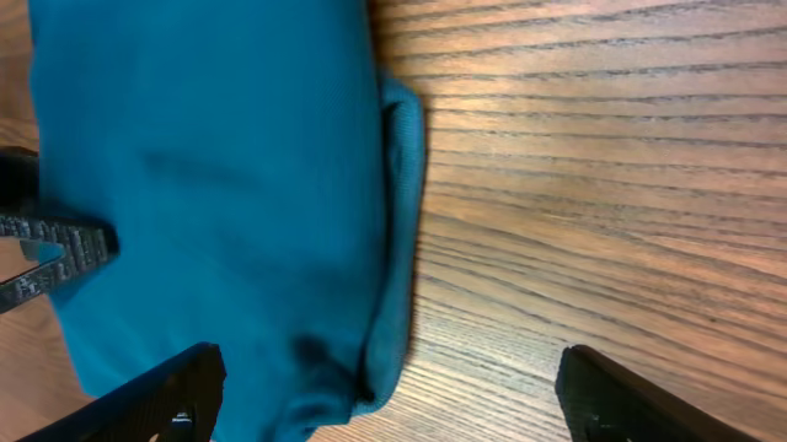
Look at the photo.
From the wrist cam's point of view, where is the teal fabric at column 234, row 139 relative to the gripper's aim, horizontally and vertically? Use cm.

7 centimeters to the left, 3 centimeters up.

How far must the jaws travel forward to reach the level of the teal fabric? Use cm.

10 centimeters.

